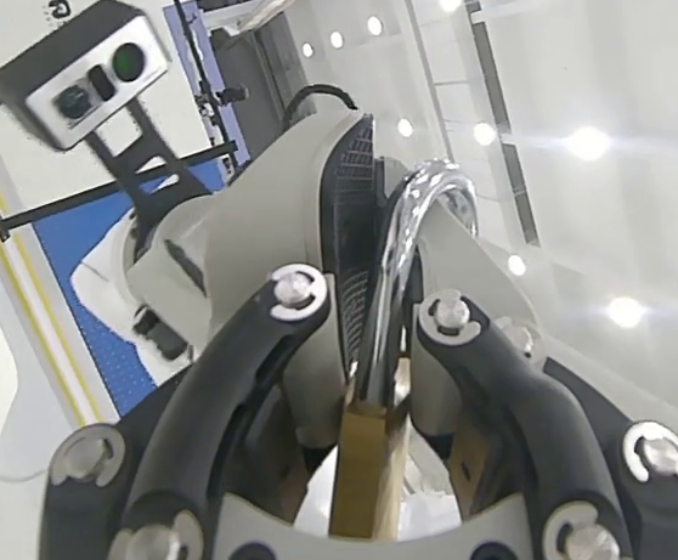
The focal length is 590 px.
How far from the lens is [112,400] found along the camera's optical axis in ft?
11.12

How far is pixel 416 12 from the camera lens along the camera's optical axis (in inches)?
348.82

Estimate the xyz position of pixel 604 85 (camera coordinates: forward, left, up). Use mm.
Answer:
(7598, -3747, 2694)

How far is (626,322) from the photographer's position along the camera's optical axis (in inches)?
341.67

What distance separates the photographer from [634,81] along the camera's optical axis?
726.4 cm

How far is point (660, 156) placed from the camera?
7.42 m

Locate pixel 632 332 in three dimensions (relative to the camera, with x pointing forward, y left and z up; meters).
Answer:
(8.658, -4.417, -0.814)

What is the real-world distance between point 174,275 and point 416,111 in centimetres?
980.4

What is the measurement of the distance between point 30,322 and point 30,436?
0.66m

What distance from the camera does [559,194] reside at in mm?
8769

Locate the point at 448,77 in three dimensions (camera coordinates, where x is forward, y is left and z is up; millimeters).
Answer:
(8888, -1758, 3231)

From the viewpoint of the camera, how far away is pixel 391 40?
30.692 ft

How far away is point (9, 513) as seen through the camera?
2174 mm

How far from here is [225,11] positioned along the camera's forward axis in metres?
10.05
